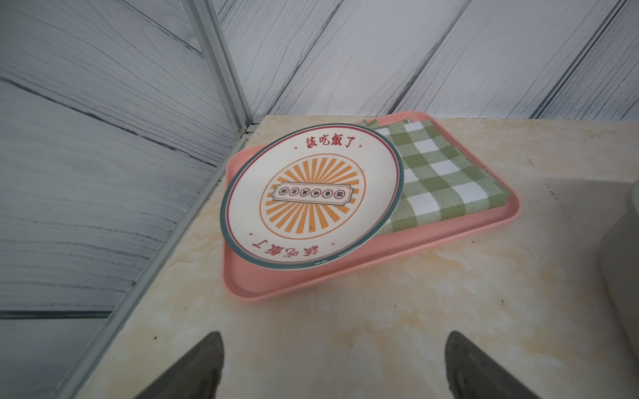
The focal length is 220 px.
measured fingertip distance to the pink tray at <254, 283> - 0.125 m
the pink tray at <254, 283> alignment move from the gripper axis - 0.065 m to the left; 0.059 m down
